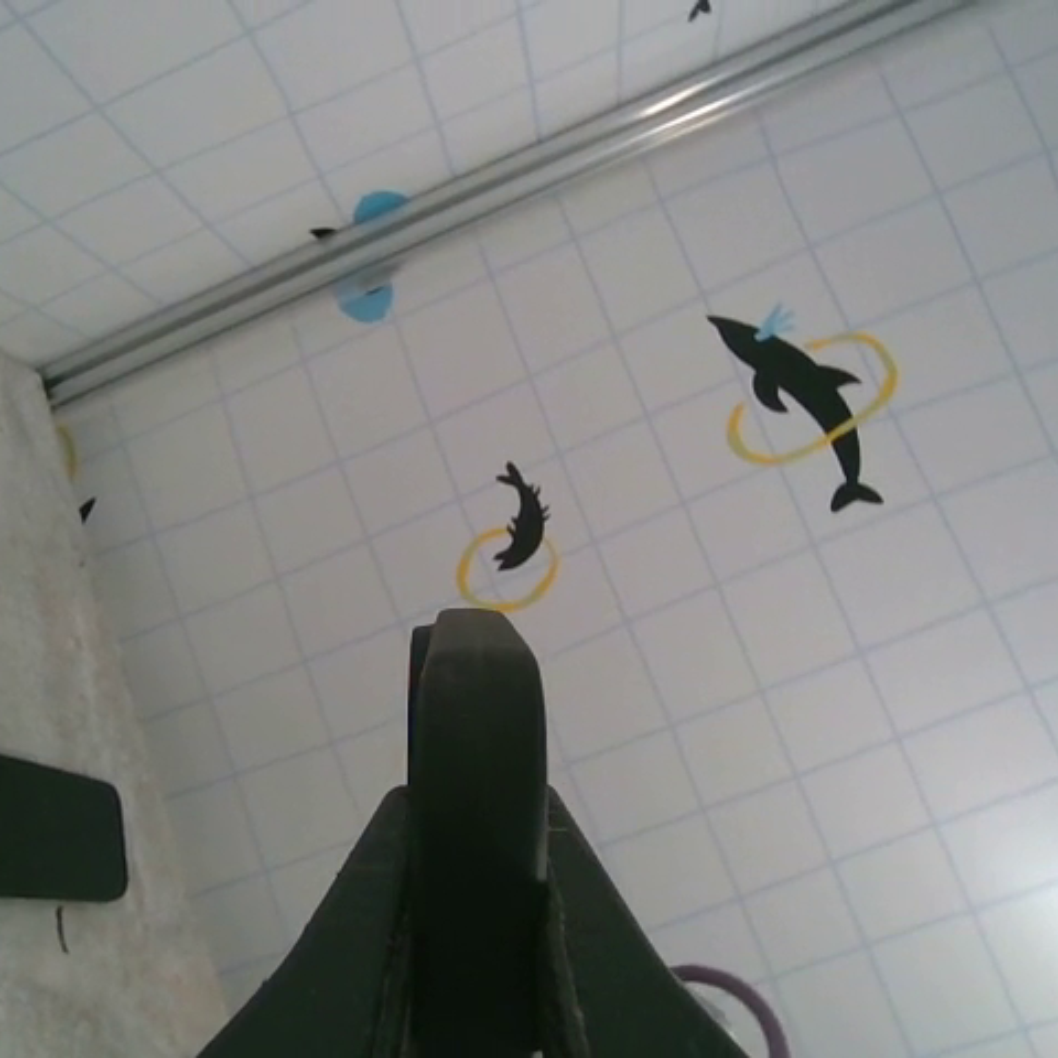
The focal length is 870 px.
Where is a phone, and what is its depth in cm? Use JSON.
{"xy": [23, 827], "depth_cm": 47.0}
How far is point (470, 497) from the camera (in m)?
0.695
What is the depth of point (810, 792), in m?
0.635
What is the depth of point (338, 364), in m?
0.723
